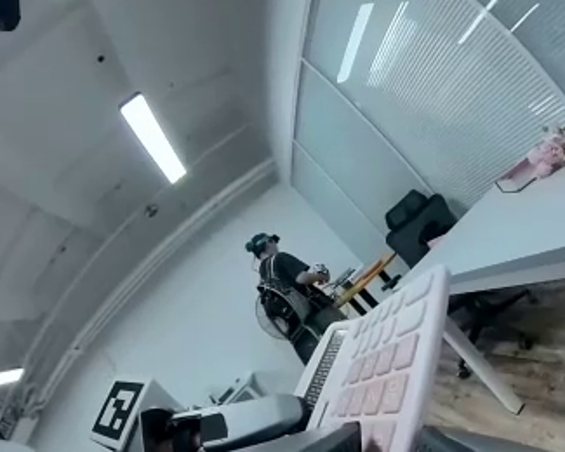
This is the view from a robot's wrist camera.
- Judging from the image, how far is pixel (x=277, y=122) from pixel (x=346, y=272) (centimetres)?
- They're about 201.7cm apart.
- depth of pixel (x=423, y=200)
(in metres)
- 1.734m or so.
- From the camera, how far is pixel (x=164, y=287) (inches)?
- I'd say 167.1in.
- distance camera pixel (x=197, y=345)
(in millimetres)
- Estimated at 3858mm.
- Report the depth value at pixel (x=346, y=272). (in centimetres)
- It's roughly 248.1cm from the lens.
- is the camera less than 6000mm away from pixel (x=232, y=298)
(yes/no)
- yes
